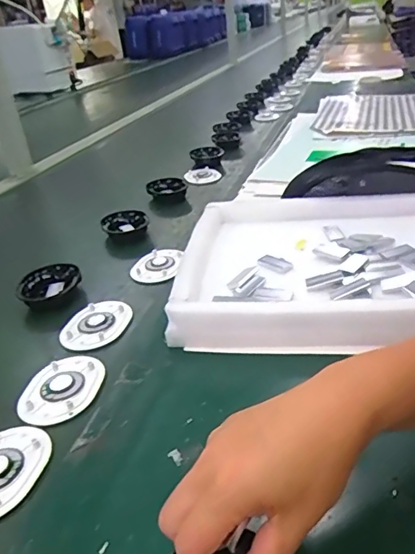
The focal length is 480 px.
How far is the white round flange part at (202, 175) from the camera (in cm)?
100.5
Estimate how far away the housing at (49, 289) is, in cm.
61.5
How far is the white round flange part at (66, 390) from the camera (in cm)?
45.9
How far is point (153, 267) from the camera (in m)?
0.66
